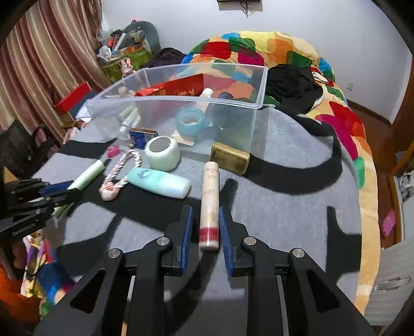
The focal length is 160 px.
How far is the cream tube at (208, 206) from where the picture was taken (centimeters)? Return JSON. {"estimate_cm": 12.0}
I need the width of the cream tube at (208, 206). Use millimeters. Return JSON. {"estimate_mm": 14}
